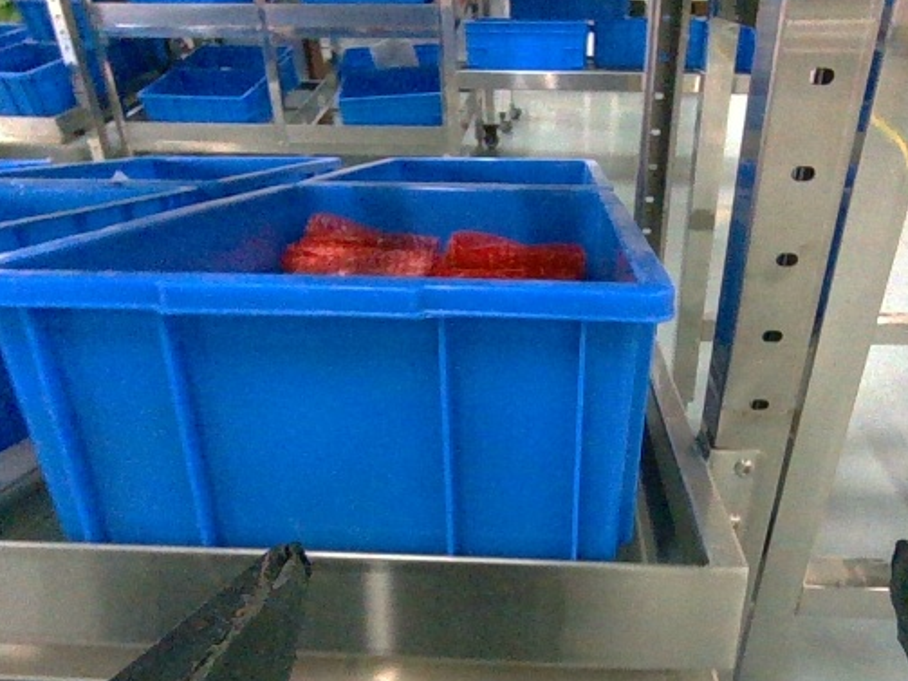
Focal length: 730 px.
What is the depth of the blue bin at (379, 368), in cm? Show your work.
True size ≈ 32.0 cm
Edge pixels: (8, 362), (647, 374)
Size in the image = sqrt((647 - 8)^2 + (374 - 362)^2) = 639 px
Distance = focal length * true size / size in the image = 730 * 32.0 / 639 = 36.6 cm
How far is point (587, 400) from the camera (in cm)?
35.4
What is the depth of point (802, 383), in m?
0.509
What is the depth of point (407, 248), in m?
0.728
